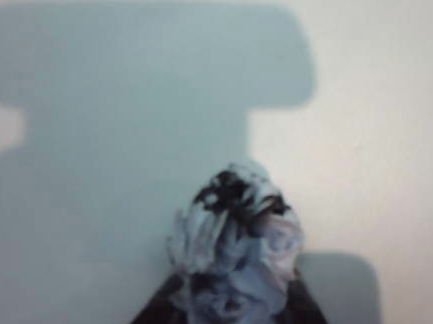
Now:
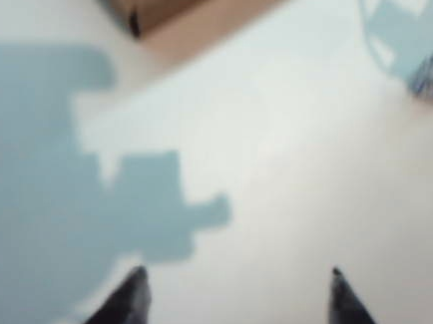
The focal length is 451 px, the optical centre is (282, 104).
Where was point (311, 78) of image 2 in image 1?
out of view
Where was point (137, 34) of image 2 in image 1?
out of view
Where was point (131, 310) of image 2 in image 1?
on the gripper
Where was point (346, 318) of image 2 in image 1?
on the gripper
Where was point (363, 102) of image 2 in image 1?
out of view
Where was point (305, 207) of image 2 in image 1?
out of view
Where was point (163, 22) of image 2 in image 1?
out of view
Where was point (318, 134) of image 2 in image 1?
out of view
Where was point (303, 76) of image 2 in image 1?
out of view
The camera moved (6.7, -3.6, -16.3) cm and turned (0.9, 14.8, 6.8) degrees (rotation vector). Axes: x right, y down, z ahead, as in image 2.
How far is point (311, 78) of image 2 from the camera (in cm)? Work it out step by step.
Same point in image 1: out of view, so can't triangulate
Depth ≈ 30.9 cm
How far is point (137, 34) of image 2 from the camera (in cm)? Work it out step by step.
Same point in image 1: out of view, so can't triangulate
Depth ≈ 27.3 cm
